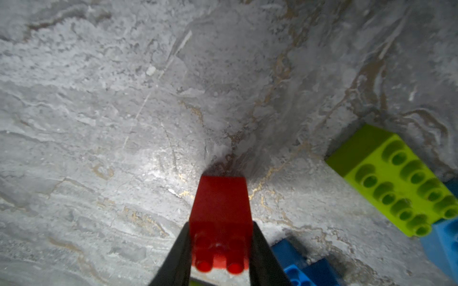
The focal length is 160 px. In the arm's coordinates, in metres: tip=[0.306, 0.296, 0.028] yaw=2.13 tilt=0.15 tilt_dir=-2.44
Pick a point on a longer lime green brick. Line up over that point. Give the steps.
Longer lime green brick: at (374, 160)
Going straight down, the gripper lands at: (223, 231)
Error right in the picture ≈ 0.079 m
Error up in the picture ≈ 0.043 m
Picture right, in the arm's axes = (cos(yaw), sin(yaw)) = (cos(2.13), sin(2.13)) = (-0.531, 0.848)
Picture up, in the arm's axes = (-sin(yaw), cos(yaw)) = (-0.848, -0.531)
Move = error right · picture right + error up · picture up = 0.079 · (-0.531, 0.848) + 0.043 · (-0.848, -0.531) = (-0.078, 0.044) m
New position = tip + move = (0.306, 0.296) + (-0.078, 0.044) = (0.228, 0.340) m
Length of the move = √((-0.078)² + 0.044²) = 0.090 m
Lined up before moving (within 0.02 m)? 0.090 ≥ 0.02, so no
